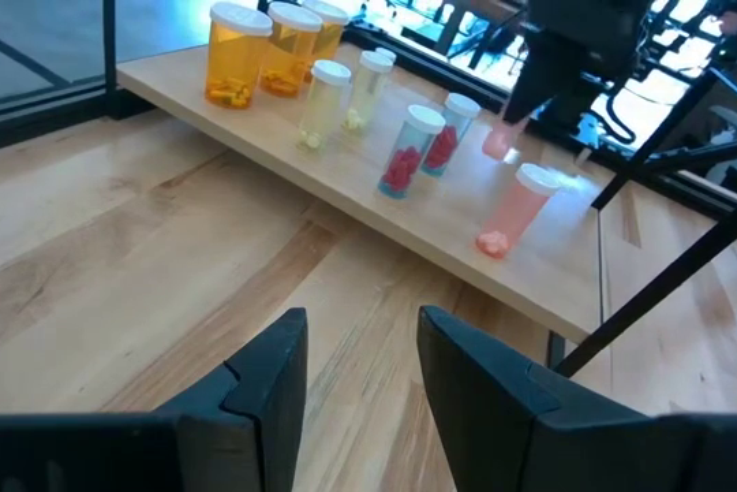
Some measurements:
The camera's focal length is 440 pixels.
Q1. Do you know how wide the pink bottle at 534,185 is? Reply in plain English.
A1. Edge to edge, the pink bottle at 534,185 spans 2.3 cm.

